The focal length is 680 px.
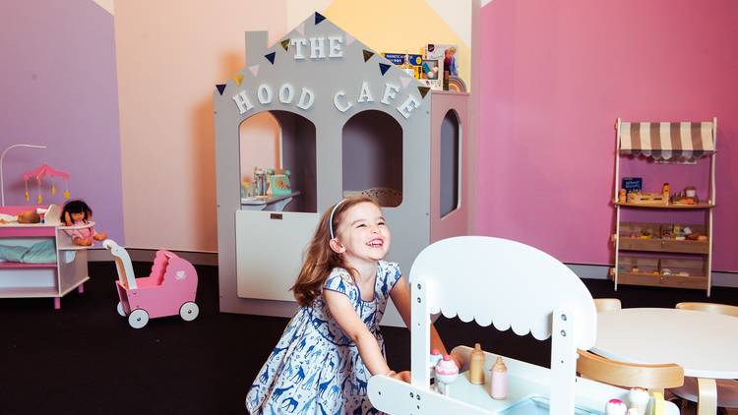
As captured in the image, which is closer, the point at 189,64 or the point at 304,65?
the point at 304,65

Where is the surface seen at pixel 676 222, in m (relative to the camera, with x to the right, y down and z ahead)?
(2.34, 0.12, 5.18)

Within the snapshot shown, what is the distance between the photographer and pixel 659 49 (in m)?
5.03

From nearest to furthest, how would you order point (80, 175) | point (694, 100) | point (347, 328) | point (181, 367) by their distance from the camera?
point (347, 328) → point (181, 367) → point (694, 100) → point (80, 175)

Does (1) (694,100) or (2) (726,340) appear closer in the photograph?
(2) (726,340)

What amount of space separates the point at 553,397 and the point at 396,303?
34.7 inches

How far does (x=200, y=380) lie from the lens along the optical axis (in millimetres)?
3287

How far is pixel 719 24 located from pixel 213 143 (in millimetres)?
4092

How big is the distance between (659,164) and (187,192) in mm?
3921

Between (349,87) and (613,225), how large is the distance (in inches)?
98.8

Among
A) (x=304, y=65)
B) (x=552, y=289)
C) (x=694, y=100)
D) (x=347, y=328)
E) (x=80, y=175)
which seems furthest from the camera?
(x=80, y=175)

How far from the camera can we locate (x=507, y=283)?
145 centimetres

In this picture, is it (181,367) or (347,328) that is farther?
(181,367)

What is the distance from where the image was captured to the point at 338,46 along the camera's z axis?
13.3ft

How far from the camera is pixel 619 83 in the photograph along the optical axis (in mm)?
5137

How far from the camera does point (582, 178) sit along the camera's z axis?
5344mm

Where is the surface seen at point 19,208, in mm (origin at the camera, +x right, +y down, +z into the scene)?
(-2486, 10, 4836)

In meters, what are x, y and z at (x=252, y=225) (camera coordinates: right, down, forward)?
(-0.74, 0.12, 4.34)

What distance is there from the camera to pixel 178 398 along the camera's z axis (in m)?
3.07

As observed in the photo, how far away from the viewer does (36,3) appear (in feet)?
19.0

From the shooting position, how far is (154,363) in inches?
139

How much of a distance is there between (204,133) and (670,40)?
12.5ft

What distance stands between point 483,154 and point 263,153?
1867mm
